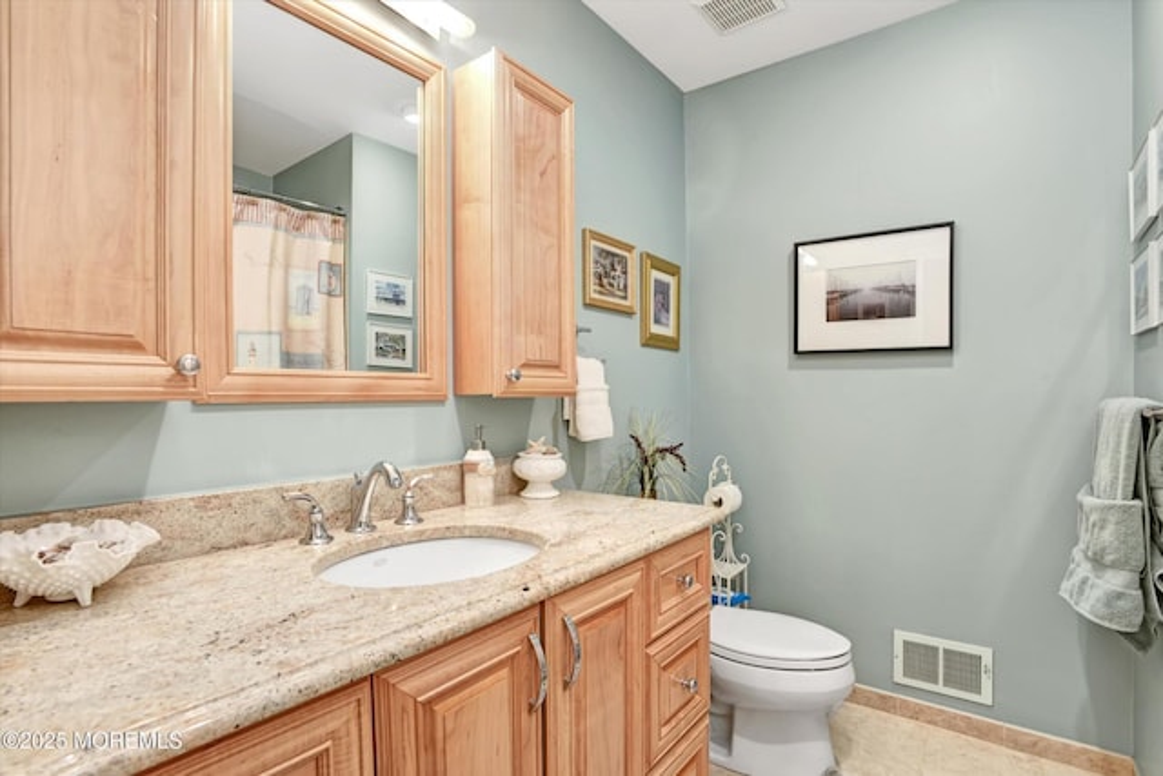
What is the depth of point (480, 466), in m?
1.495
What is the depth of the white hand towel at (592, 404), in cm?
187.4
